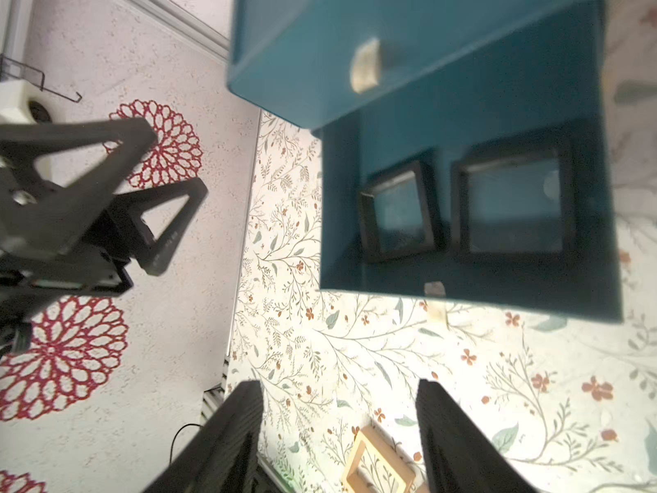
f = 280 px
Input: Is the spot at (339, 237) nearer to the camera than the spot at (221, 207), or the other way round?
Output: the spot at (339, 237)
Input: How much distance separates the camera from the open drawer at (339, 238)?
Output: 10.1 inches
Input: Please give distance of the open drawer at (339, 238) from the spot at (623, 286).
Output: 8.8 inches
Input: In terms of depth, which comes first from the camera: the spot at (212, 381) or the spot at (492, 334)?
Output: the spot at (492, 334)
Input: Who's closer to the camera, the spot at (623, 286) or the spot at (579, 253)?
Output: the spot at (579, 253)
Input: What is the distance between the camera and the spot at (501, 433)?
Output: 9.7 inches
Input: In the actual world, the spot at (492, 334) is how far from the spot at (212, 381)?
Output: 25.9 inches
